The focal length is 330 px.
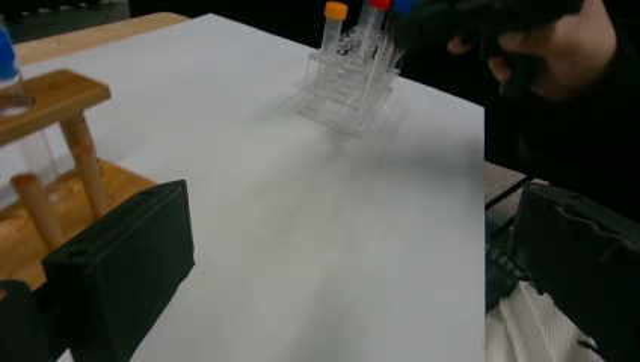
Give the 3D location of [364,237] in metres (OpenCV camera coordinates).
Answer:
(0.035, 0.044, 0.262)

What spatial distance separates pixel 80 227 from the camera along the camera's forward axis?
8.01 inches

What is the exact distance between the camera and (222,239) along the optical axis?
0.235 m

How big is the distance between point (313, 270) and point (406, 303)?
0.068m

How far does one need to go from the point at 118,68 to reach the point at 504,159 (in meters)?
1.204

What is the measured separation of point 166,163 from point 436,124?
332mm

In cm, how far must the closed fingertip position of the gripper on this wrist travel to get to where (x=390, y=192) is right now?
20.4

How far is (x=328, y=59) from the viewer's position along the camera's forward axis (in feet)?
1.125

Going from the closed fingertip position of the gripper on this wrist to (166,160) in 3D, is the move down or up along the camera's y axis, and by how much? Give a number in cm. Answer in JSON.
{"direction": "up", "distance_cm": 2.6}

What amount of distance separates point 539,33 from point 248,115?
27.4 centimetres

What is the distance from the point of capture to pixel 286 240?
244 mm

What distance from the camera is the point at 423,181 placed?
0.334m

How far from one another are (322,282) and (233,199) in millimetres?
99

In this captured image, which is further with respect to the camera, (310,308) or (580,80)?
(580,80)

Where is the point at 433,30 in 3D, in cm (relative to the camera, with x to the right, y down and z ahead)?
(8.1, -10.8, 23.4)

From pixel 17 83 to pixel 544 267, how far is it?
0.231 metres

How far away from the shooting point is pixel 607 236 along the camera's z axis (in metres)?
0.062

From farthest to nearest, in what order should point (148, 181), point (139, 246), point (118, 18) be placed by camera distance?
point (118, 18) → point (148, 181) → point (139, 246)

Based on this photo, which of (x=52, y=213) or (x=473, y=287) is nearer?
(x=52, y=213)

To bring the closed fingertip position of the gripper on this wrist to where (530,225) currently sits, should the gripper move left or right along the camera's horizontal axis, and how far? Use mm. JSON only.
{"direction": "right", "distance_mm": 41}

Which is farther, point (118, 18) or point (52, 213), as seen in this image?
point (118, 18)

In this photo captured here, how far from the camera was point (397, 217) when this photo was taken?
0.286m

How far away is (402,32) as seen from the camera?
23.4 centimetres

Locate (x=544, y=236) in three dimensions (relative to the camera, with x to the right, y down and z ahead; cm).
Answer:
(5.1, 1.2, 7.5)

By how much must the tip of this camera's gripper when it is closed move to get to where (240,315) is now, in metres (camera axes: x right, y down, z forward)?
(-0.057, 0.073, 0.082)

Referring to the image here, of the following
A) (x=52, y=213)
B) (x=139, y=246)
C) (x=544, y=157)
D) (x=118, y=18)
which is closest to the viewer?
(x=139, y=246)

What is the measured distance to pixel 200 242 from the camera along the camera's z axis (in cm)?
22.9
